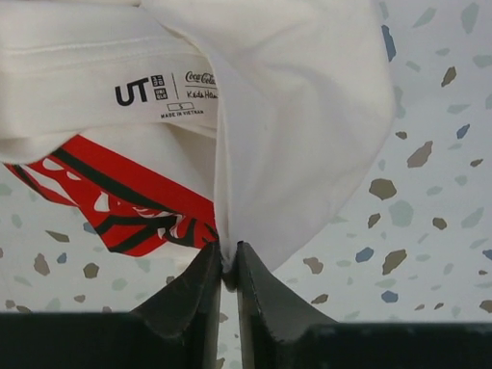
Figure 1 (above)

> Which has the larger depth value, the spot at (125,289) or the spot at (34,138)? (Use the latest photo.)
The spot at (125,289)
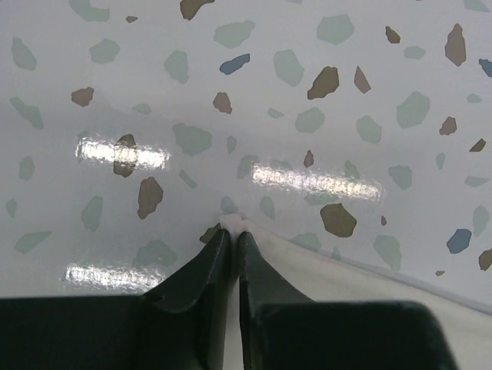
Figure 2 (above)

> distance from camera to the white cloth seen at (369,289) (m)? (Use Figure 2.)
Approximately 0.159 metres
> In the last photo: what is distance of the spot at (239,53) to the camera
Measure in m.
Approximately 0.147 metres
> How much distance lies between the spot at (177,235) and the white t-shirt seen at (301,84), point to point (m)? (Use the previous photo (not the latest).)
Approximately 0.120 metres
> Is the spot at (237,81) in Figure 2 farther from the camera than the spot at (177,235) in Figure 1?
No
